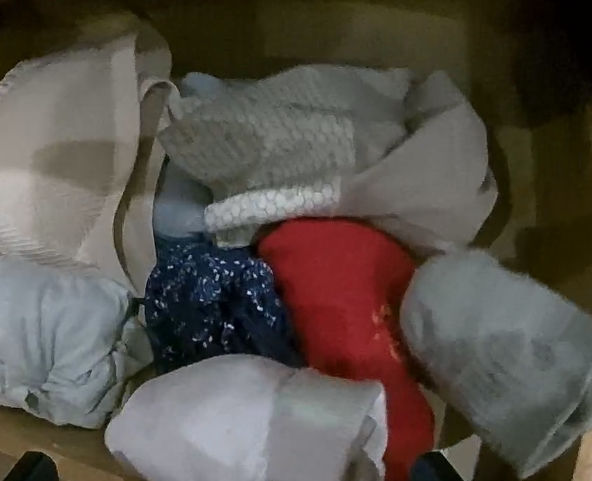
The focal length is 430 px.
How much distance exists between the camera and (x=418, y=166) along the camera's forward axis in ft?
0.496

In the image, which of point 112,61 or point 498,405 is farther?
point 112,61

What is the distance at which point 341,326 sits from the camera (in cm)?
15.1

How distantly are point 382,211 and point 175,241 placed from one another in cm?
8.8

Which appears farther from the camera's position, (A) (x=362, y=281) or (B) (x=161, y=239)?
(B) (x=161, y=239)

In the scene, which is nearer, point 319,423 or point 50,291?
point 319,423

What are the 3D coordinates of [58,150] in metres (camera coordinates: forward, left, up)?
(0.184, 0.111, 0.048)

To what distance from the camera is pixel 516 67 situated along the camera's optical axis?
0.216 meters

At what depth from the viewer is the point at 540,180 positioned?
19.7 cm

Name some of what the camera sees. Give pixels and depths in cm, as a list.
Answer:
- grey roll (503, 347): 11.3 cm
- beige bra (67, 165): 18.4 cm
- white roll (236, 446): 10.9 cm

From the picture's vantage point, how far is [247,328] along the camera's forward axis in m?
0.154

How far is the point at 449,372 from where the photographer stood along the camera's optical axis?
0.125m

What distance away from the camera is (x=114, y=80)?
0.582 ft

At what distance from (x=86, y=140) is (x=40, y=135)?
0.030m

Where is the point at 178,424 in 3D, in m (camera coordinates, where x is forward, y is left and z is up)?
(0.117, 0.035, -0.054)

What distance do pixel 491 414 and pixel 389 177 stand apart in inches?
3.38

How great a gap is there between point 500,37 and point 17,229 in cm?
29.6

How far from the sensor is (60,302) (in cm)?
17.5
